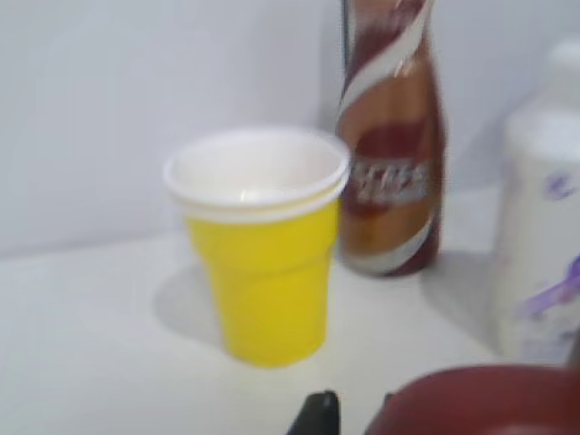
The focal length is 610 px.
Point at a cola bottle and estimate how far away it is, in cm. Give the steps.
Pixel: (390, 125)
Edges: (341, 137), (444, 137)
Apparent span = 444 - 341 = 103 px
Real span ~ 4.8 cm
Depth = focal length * real span / apparent span = 610 * 4.8 / 103 = 28.4 cm
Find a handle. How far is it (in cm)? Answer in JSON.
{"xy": [461, 418], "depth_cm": 7.1}
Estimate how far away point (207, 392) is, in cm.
25.0
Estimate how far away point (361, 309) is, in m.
0.294
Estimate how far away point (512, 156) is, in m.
0.231
